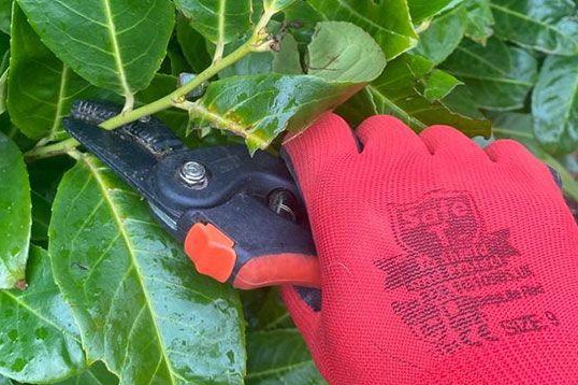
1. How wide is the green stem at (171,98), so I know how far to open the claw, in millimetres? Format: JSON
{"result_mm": 7}
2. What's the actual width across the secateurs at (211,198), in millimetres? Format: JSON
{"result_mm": 50}
